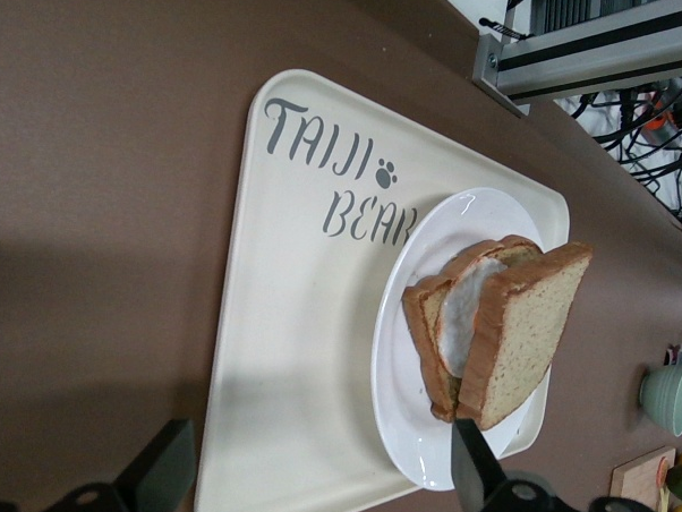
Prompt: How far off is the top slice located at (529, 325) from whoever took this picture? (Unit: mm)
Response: Around 295mm.

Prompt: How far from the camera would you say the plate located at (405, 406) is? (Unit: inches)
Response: It's roughly 12.7in from the lens.

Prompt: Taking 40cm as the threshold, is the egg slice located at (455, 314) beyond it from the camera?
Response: no

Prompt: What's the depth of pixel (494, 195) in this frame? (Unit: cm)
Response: I'd estimate 33.0cm.

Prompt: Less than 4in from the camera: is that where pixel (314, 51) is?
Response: no

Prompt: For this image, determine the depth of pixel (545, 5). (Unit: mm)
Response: Depth: 399mm.

